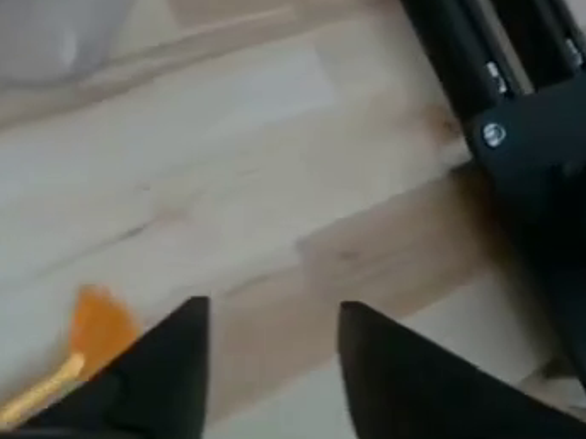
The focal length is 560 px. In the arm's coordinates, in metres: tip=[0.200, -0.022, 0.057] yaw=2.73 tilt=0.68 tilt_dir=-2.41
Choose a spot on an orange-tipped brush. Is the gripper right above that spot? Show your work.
Orange-tipped brush: at (106, 325)
Going straight down, the gripper lands at: (182, 339)
Gap right in the picture ≈ -0.025 m
Gap up in the picture ≈ 0.003 m
Picture right, in the arm's axes = (cos(yaw), sin(yaw)) = (cos(2.73), sin(2.73)) = (-0.916, 0.400)
Picture up, in the arm's axes = (-sin(yaw), cos(yaw)) = (-0.400, -0.916)
Move = gap right · picture right + gap up · picture up = -0.025 · (-0.916, 0.400) + 0.003 · (-0.400, -0.916) = (0.022, -0.013) m
New position = tip + move = (0.200, -0.022) + (0.022, -0.013) = (0.222, -0.035) m
Length of the move = √(0.022² + (-0.013)²) = 0.026 m
Lined up (within 0.02 m)? 0.026 ≥ 0.02, so no
